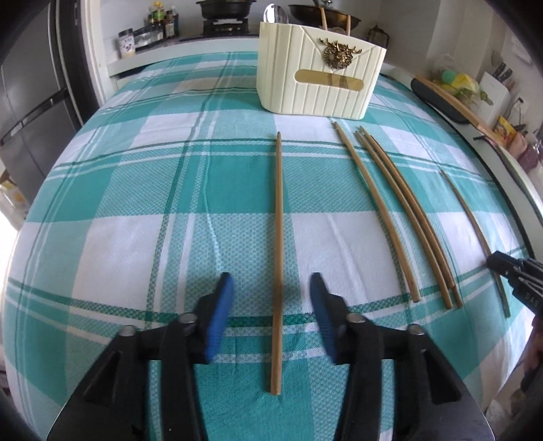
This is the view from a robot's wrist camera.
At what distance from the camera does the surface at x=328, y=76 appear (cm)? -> Approx. 20.6 cm
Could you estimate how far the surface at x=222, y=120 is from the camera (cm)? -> Approx. 23.2 cm
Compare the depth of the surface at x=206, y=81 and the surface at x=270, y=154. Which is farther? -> The surface at x=206, y=81
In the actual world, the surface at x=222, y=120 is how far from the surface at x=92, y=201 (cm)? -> Approx. 17.7 cm
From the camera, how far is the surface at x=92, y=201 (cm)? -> Approx. 15.2 cm
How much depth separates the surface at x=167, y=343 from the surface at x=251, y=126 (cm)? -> Approx. 16.8 cm
